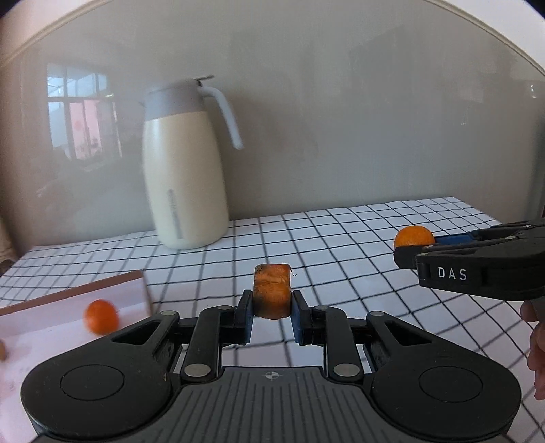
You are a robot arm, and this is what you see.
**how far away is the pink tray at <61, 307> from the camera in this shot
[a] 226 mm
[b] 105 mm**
[a]

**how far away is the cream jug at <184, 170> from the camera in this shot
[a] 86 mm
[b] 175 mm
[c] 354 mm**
[c]

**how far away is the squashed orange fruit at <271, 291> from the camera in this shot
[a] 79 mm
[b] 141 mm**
[b]

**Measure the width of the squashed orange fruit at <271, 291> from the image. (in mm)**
21 mm

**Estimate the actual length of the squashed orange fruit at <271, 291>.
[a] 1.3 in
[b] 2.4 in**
[a]

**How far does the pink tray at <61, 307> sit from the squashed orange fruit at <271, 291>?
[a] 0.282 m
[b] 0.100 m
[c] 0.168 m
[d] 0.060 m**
[a]

